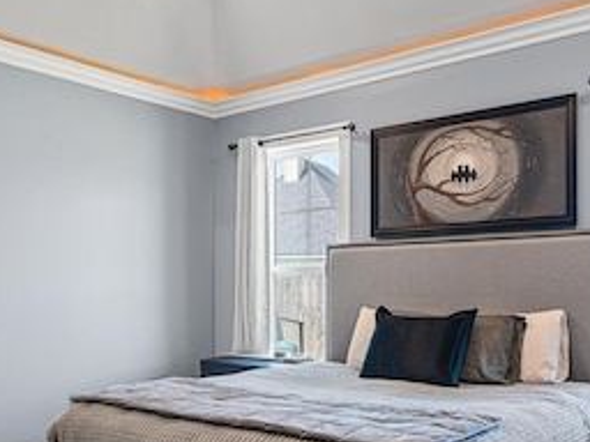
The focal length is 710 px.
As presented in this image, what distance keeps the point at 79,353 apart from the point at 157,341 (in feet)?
2.17

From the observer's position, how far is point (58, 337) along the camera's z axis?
4.46 meters

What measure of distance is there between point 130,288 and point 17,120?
4.33ft

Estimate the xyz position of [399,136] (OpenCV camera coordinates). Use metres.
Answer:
(0.65, -0.50, 4.52)

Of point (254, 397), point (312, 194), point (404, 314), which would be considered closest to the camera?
point (254, 397)

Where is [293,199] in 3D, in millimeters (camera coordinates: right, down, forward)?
(-12, -142, 5262)

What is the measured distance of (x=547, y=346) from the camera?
3.46 meters

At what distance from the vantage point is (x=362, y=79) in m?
4.78

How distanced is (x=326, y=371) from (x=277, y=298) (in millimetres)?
1455

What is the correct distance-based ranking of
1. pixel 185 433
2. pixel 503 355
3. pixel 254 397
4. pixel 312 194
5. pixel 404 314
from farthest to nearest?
pixel 312 194 > pixel 404 314 > pixel 503 355 > pixel 254 397 > pixel 185 433

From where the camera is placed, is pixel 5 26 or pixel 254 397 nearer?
pixel 254 397

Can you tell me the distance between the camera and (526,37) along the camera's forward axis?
4.08 metres

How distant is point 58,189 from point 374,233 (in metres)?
2.04

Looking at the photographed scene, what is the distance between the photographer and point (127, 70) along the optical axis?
4967mm

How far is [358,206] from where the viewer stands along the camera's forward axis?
4.72m

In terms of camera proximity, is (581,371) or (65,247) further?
(65,247)

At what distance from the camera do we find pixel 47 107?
4551 millimetres

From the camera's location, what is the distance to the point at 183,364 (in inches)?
207

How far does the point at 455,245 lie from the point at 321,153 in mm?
1409

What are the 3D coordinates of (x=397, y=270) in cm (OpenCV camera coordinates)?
(62, 31, 428)

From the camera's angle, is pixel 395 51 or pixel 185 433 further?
pixel 395 51

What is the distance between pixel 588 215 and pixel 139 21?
293 cm

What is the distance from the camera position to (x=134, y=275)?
4971mm
